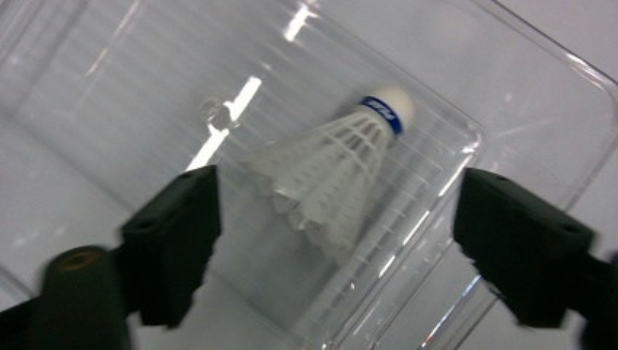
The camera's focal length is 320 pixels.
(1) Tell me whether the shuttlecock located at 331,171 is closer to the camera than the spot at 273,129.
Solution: yes
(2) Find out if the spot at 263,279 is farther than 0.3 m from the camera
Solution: no
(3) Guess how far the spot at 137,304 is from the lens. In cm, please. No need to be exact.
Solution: About 7 cm.
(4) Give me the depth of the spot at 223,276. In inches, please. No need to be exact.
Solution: Looks like 7 in.
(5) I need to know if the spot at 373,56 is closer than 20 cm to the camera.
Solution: yes
